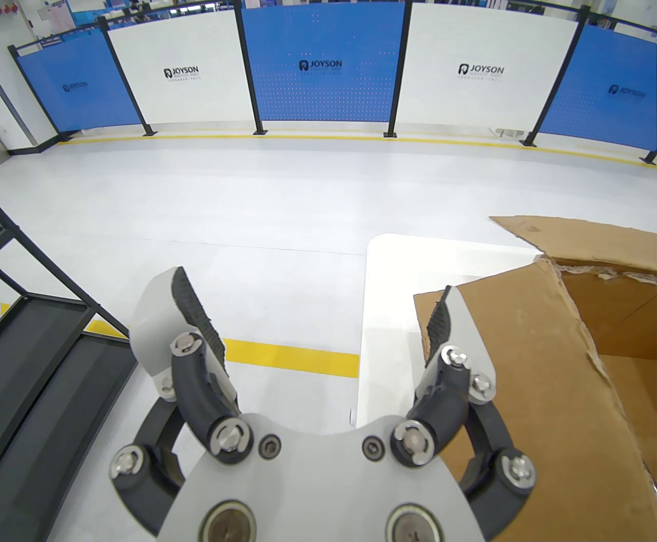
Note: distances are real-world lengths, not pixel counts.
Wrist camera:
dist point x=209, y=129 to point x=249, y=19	1.18m.
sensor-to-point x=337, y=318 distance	1.18m.
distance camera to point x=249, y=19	2.07m.
